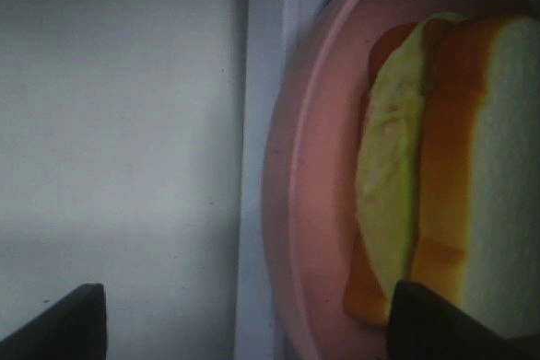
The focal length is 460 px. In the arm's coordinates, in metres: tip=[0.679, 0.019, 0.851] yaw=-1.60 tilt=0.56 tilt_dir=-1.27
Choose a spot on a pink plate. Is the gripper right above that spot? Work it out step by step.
Pink plate: at (309, 226)
Going straight down, the gripper lands at: (124, 228)
Gap right in the image ~ 0.059 m
Gap up in the image ~ 0.007 m
Image right, in the arm's axes = (cos(yaw), sin(yaw)) = (cos(-1.60), sin(-1.60)) = (-0.029, -1.000)
Image up, in the arm's axes = (-sin(yaw), cos(yaw)) = (1.000, -0.029)
Move = gap right * image right + gap up * image up = 0.059 * (-0.029, -1.000) + 0.007 * (1.000, -0.029) = (0.005, -0.059) m
New position = tip + move = (0.679, 0.019) + (0.005, -0.059) = (0.684, -0.040) m
Distance to move = sqrt(0.005**2 + (-0.059)**2) = 0.059 m
Lined up (within 0.02 m)? 0.059 >= 0.02, so no
